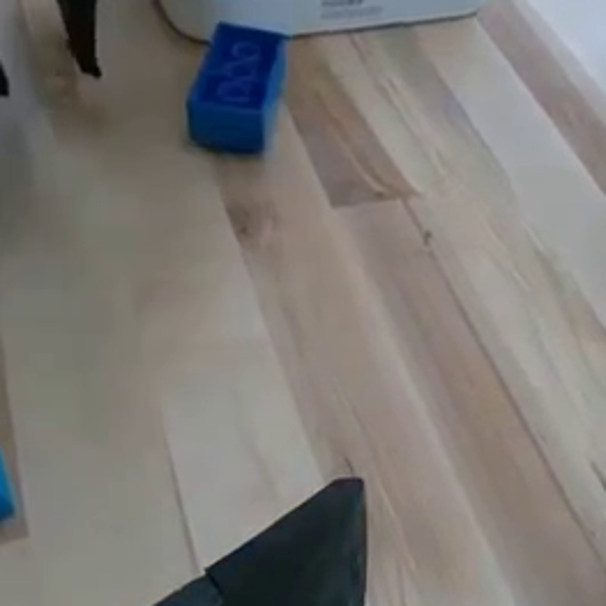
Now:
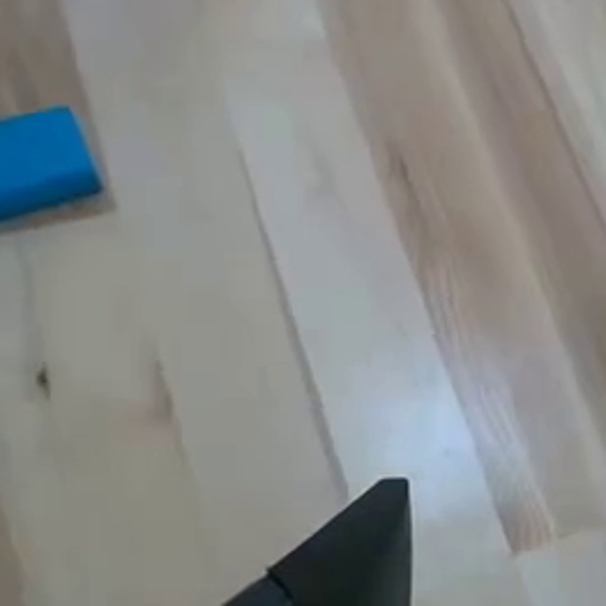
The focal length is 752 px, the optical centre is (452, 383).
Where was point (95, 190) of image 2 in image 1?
[6, 514]
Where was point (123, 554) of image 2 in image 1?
out of view
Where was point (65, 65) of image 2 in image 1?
out of view
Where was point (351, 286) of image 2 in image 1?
hidden
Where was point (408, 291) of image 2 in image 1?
hidden
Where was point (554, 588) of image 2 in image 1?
out of view
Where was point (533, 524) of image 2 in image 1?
out of view
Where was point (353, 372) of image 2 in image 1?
out of view
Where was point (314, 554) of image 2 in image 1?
on the gripper
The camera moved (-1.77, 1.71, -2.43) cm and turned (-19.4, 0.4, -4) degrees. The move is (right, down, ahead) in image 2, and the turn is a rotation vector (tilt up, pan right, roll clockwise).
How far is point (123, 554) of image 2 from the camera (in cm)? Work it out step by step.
Same point in image 1: out of view, so can't triangulate
Depth ≈ 21.6 cm
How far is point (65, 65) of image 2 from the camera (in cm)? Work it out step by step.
Same point in image 1: out of view, so can't triangulate
Depth ≈ 25.1 cm
